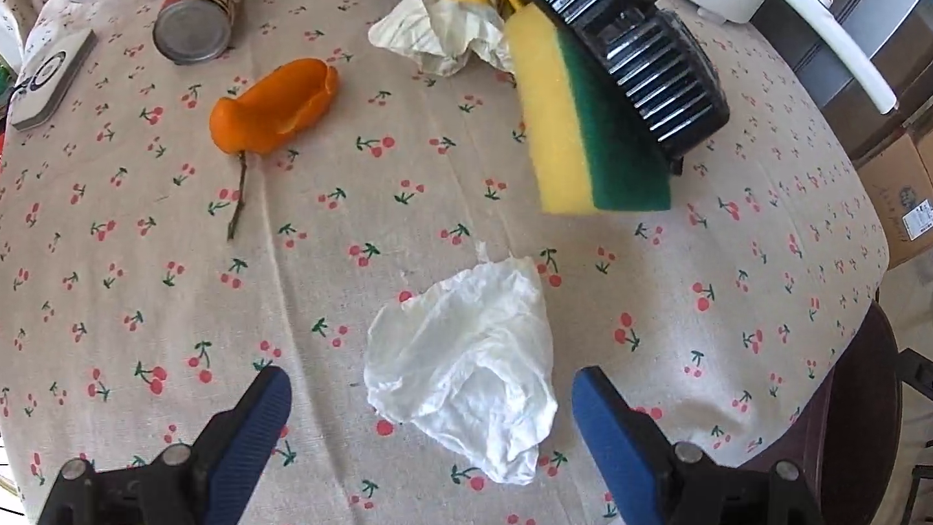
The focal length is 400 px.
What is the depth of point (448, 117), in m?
0.19
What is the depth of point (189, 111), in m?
0.18
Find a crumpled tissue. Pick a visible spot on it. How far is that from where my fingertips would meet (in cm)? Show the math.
Where the fingertips would meet: pixel (429, 370), depth ≈ 13.1 cm
Crumpled tissue: pixel (467, 364), depth ≈ 13.2 cm
Ahead = object depth - fingertip depth = 13.2 - 13.1 = 0.1 cm
Right of the fingertips ≈ 1.3 cm
Down from the fingertips ≈ -0.2 cm
Total distance = √(ahead² + right² + down²) = √(0.1² + 1.3² + (-0.2)²) = 1.3 cm
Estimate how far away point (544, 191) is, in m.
0.14
